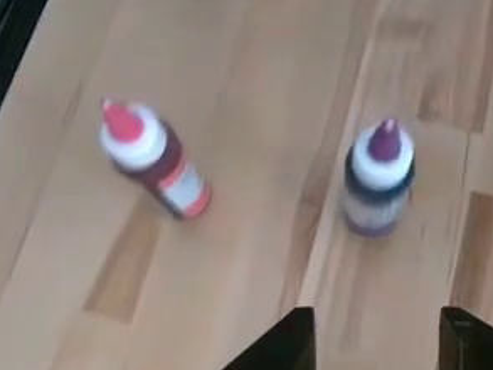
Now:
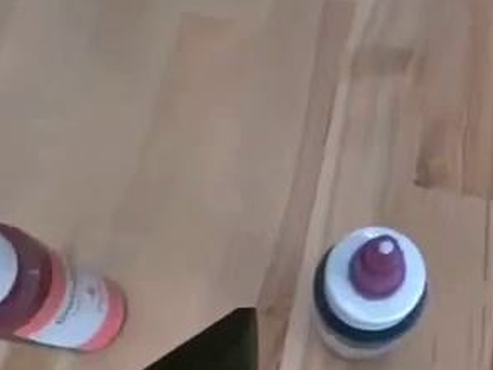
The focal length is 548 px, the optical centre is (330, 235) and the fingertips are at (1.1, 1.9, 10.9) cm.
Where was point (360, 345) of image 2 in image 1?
[373, 205]
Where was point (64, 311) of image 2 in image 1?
[181, 181]
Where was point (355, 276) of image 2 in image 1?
[375, 149]
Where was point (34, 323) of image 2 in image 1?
[167, 181]
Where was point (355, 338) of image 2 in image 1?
[371, 199]
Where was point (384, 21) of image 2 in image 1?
out of view
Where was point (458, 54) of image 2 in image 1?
[456, 25]
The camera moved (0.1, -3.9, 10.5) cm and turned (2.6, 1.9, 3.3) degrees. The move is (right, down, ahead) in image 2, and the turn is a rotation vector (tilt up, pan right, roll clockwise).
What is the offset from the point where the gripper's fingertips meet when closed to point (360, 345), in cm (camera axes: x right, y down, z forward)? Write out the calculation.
Same point in image 1: (373, 205)
Lens distortion: small
Without the rotation = (373, 205) rotated by (-2.6, -1.9, -3.3) degrees = (354, 228)
Disparity in y = 228 - 345 = -117 px
Pixels from centre = 228 - 235 = -7 px
Depth = (focal length × move down - pixels from centre × move ahead) / disparity = (548 × (-3.9) - (-7) × 10.5) / (-117) = (-2137.2 - (-73.5)) / (-117) = -2063.7 / (-117) = 17.6 cm
Right of the camera = (x - centre x) × depth / focal length = (360 - 330) × 17.6 / 548 = 1.0 cm
Down from the camera = (y - centre y) × depth / focal length = (345 - 235) × 17.6 / 548 = 3.5 cm
From the fingertips = (right, down, depth) - fingertips = (1.0, 3.5, 17.6) - (1.1, 1.9, 10.9) = (-0.1, 1.6, 6.7) cm
Between the fingers? no
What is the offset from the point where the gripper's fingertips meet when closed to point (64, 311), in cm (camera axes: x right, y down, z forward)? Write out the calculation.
Same point in image 1: (181, 181)
Lens distortion: small
Without the rotation = (181, 181) rotated by (-2.6, -1.9, -3.3) degrees = (160, 215)
Disparity in x = 160 - 64 = 96 px
Pixels from centre = 160 - 330 = -170 px
Depth = (focal length × move right - pixels from centre × move ahead) / disparity = (548 × 0.1 - (-170) × 10.5) / 96 = (54.8 - (-1785)) / 96 = 1839.8 / 96 = 19.2 cm
Right of the camera = (x - centre x) × depth / focal length = (64 - 330) × 19.2 / 548 = -9.3 cm
Down from the camera = (y - centre y) × depth / focal length = (311 - 235) × 19.2 / 548 = 2.7 cm
From the fingertips = (right, down, depth) - fingertips = (-9.3, 2.7, 19.2) - (1.1, 1.9, 10.9) = (-10.4, 0.8, 8.3) cm
Between the fingers? no
